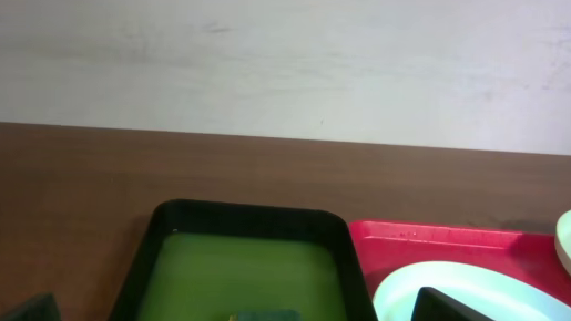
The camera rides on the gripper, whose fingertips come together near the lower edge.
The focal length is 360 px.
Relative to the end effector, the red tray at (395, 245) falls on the right.
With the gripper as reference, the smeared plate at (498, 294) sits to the right.
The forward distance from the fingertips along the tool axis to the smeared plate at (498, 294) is seventeen centimetres.
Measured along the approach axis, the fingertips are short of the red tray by twenty-five centimetres.
